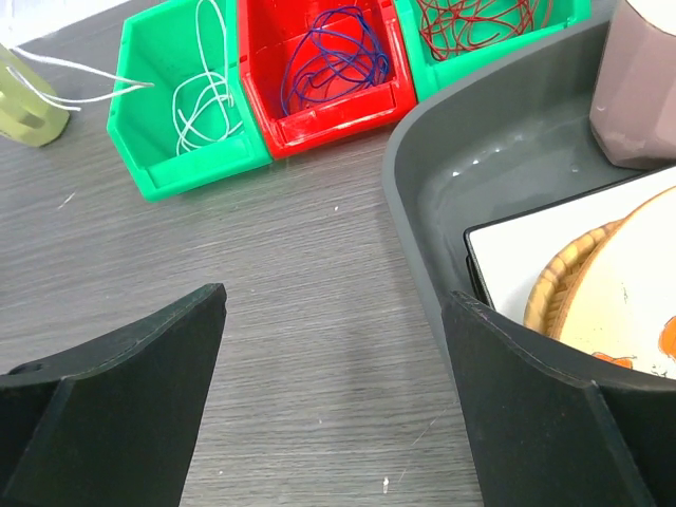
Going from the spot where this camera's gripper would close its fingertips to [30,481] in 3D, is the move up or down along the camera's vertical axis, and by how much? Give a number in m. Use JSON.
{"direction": "down", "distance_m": 0.017}

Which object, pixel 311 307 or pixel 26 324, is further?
pixel 26 324

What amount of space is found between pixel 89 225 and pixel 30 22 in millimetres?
450

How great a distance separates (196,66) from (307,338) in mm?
323

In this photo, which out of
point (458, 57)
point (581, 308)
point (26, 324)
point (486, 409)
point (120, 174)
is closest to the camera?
point (486, 409)

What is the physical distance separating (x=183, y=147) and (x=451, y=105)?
0.265 meters

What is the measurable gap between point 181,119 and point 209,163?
4.53 inches

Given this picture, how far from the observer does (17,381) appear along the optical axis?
2.53 inches

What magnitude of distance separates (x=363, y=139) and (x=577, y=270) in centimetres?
21.1

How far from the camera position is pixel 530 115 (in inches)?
11.45

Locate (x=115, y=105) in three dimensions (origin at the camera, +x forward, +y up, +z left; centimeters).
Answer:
(33.9, 12.2, 18.5)

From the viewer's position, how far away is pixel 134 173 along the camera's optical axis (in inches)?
13.54

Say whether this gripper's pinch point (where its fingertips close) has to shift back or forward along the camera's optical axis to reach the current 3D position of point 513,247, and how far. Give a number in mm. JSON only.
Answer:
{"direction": "forward", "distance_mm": 82}

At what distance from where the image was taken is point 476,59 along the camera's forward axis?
28.7 centimetres

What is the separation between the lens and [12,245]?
435 mm

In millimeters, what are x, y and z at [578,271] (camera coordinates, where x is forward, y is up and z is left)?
(166, -8, -97)

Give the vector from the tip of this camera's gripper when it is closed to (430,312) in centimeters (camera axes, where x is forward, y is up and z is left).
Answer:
(6.0, -1.2, -4.9)

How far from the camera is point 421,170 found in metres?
0.286

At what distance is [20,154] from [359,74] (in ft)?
1.407

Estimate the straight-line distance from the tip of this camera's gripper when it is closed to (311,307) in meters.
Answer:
0.153

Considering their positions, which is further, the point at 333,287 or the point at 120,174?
the point at 120,174

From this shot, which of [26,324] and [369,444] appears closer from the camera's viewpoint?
[369,444]

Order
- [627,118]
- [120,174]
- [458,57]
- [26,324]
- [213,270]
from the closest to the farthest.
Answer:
[627,118] → [458,57] → [213,270] → [26,324] → [120,174]

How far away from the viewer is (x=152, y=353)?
0.312 feet

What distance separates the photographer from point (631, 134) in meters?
0.233

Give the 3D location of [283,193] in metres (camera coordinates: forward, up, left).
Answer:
(0.349, 0.050, 0.047)

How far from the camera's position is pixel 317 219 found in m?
0.329
